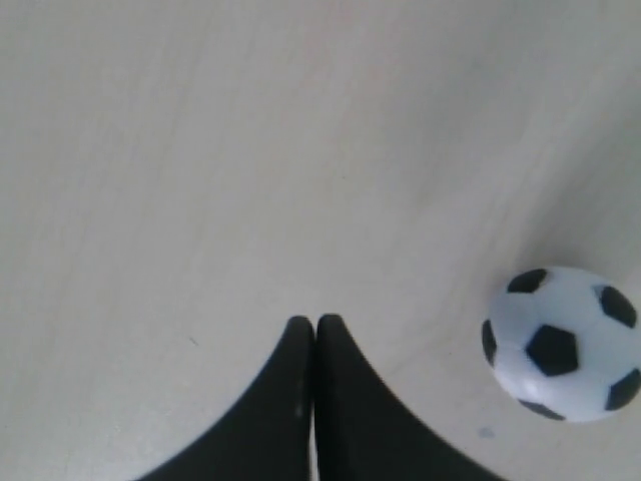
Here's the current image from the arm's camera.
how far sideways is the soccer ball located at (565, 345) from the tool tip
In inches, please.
Right 2.0 inches
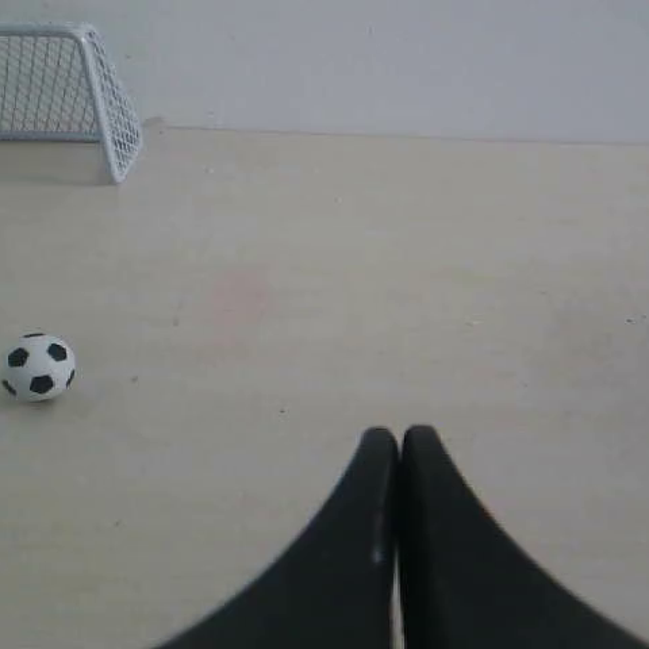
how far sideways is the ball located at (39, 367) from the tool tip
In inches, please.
Left 7.2 inches
